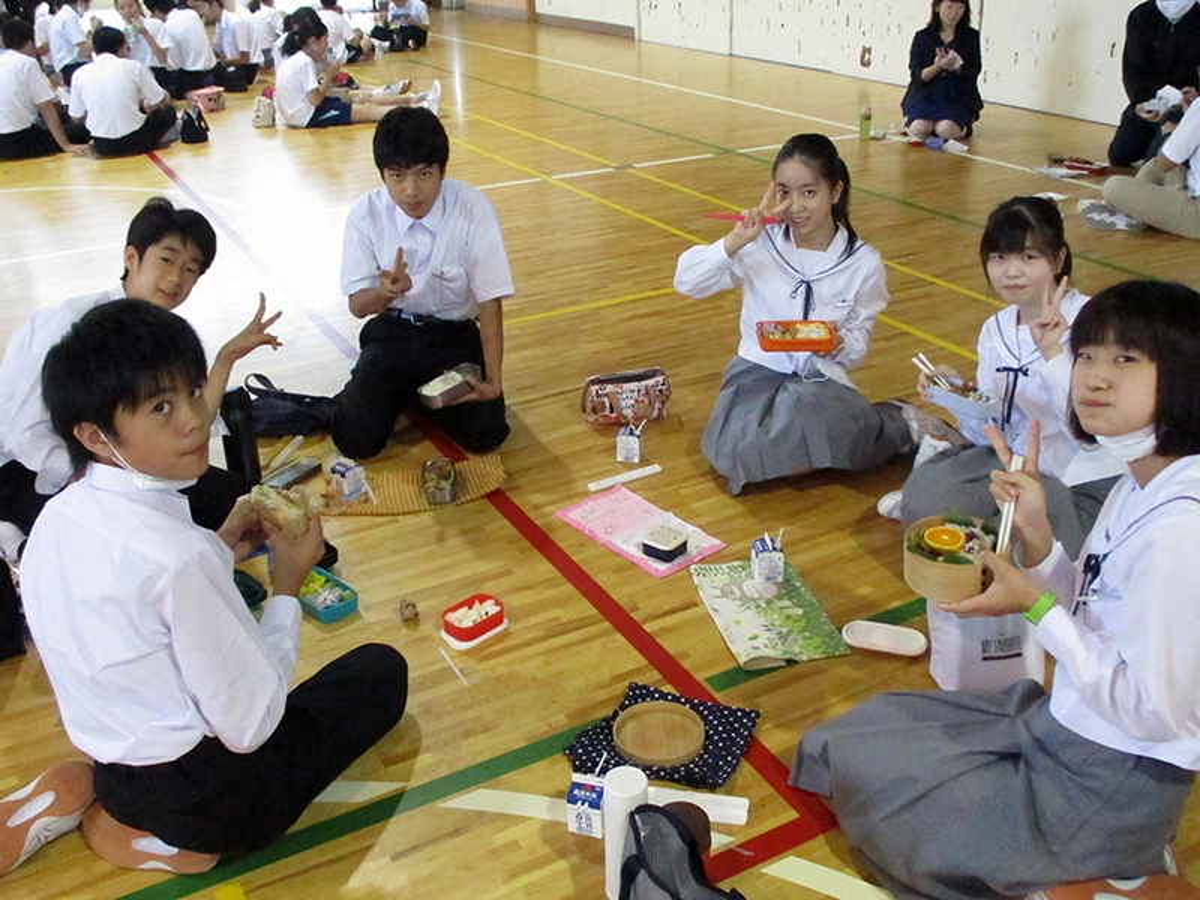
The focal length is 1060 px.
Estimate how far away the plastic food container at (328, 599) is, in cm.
323.0
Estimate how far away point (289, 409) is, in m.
4.348
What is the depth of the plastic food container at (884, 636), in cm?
298.8
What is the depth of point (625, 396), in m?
4.324
